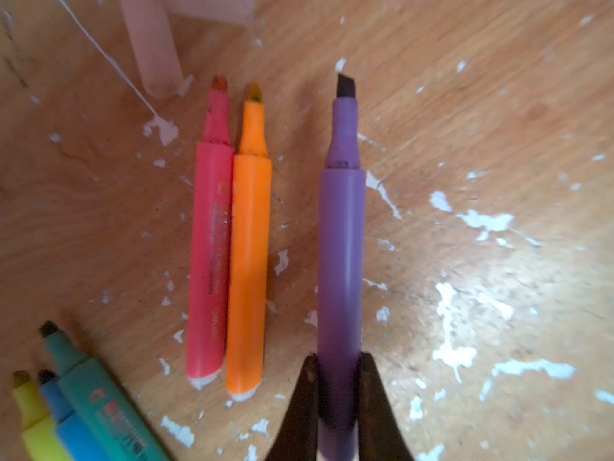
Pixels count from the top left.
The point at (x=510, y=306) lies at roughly 10.0 cm from the camera.
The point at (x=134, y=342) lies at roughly 14.3 cm from the camera.
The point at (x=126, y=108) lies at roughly 12.7 cm from the camera.
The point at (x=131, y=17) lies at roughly 11.9 cm from the camera.
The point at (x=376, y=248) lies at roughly 11.0 cm from the camera.
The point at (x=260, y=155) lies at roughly 10.6 cm from the camera.
